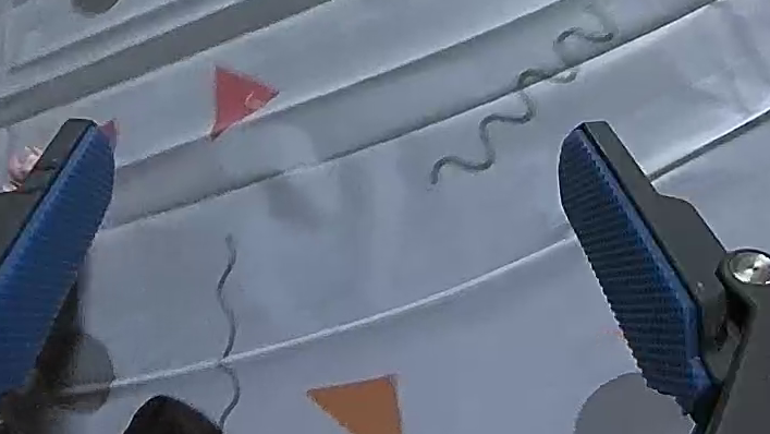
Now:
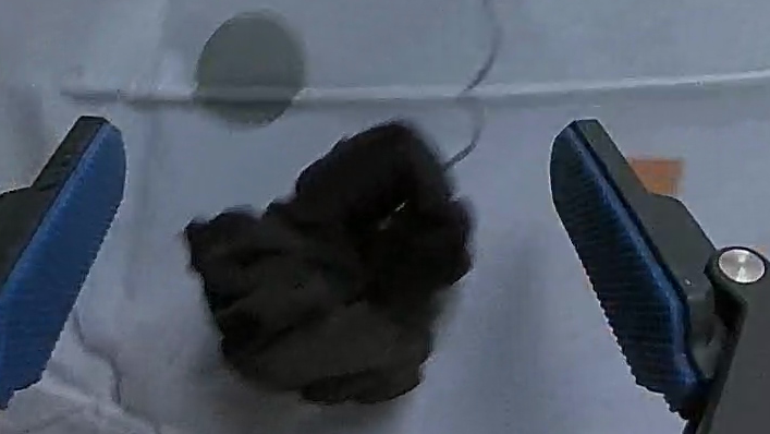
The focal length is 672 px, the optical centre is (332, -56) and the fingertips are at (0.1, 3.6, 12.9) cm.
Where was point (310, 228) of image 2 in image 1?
out of view
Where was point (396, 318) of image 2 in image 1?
out of view
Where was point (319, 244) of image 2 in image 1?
out of view
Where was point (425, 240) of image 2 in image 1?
out of view
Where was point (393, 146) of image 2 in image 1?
[164, 409]
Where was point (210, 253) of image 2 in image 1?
out of view
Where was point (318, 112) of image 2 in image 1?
[129, 395]
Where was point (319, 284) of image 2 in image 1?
out of view
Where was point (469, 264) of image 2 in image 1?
out of view
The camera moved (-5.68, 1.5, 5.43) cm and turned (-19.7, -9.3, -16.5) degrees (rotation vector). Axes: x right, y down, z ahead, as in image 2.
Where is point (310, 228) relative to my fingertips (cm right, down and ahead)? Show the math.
Match in image 1: out of view, so can't triangulate
Estimated depth: about 11.8 cm
Right of the camera: about -0.4 cm
Down from the camera: about 5.3 cm
From the fingertips = (right, down, depth) - fingertips = (-0.4, 5.3, 11.8) - (0.1, 3.6, 12.9) = (-0.5, 1.7, -1.1) cm
Is that point where the fingertips would close? maybe
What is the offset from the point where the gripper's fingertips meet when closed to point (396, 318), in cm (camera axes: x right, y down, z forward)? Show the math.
Match in image 1: out of view, so can't triangulate
Estimated depth: about 11.3 cm
Right of the camera: about 1.2 cm
Down from the camera: about 7.1 cm
From the fingertips = (right, down, depth) - fingertips = (1.2, 7.1, 11.3) - (0.1, 3.6, 12.9) = (1.1, 3.5, -1.6) cm
Is that point where the fingertips would close? no
